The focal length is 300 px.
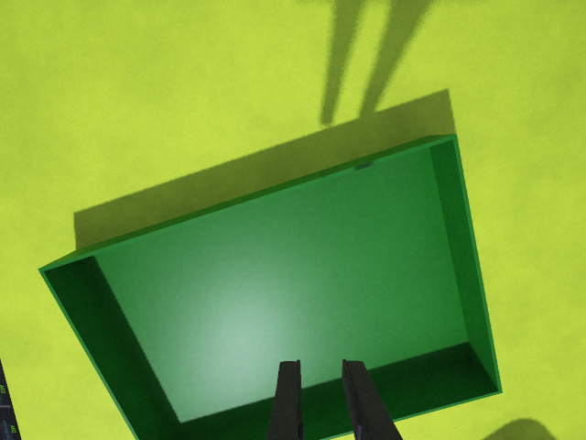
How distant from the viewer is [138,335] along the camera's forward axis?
0.745 ft

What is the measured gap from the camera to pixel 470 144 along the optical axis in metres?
0.200

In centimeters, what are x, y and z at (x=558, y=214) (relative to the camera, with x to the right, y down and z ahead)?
(18.9, -0.4, 21.3)

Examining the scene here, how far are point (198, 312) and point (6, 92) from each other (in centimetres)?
18.7

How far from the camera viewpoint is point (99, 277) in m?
0.215

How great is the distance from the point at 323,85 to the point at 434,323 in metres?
0.190

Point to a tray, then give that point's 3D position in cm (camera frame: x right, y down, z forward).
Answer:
(291, 297), at (-0.1, 5.7, 22.2)

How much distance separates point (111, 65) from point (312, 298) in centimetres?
20.2

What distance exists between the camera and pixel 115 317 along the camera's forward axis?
0.223 metres

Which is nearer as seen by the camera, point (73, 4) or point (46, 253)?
point (73, 4)

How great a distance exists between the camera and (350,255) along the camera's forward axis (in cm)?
21.5

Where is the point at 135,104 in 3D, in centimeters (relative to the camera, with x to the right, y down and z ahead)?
(-10.0, -7.3, 19.0)

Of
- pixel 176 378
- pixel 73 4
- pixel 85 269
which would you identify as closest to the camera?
pixel 73 4

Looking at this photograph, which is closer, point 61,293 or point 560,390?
point 61,293

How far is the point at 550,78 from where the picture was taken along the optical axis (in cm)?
19.1

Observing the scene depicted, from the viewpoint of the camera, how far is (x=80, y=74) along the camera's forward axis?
0.609 feet

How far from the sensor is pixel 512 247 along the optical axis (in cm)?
21.9

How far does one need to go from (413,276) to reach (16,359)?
1.023ft
